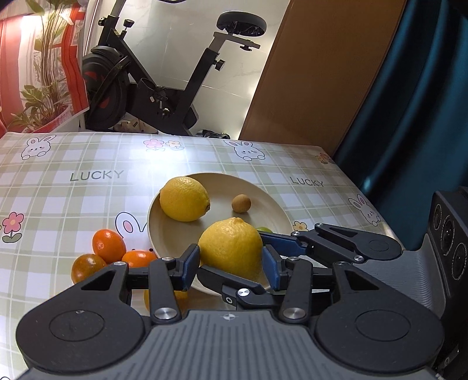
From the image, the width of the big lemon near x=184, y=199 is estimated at 6.0 cm.
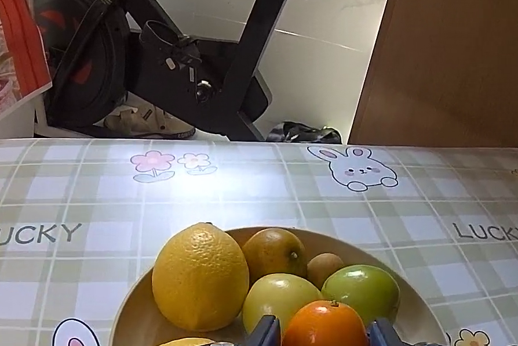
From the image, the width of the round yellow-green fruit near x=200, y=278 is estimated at 5.2 cm.
